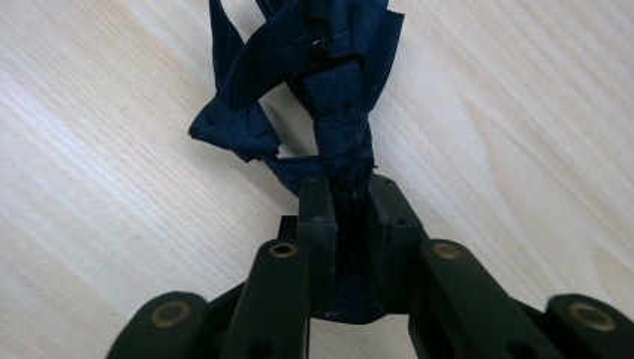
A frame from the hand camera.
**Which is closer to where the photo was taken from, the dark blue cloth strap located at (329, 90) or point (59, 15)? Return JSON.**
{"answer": "dark blue cloth strap located at (329, 90)"}

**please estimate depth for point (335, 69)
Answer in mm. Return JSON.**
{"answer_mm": 86}

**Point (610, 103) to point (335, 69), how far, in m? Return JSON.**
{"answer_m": 0.14}

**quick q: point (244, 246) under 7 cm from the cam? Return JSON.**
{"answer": false}

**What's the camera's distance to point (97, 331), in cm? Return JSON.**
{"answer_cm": 12}

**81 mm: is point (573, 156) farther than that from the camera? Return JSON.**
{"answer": true}

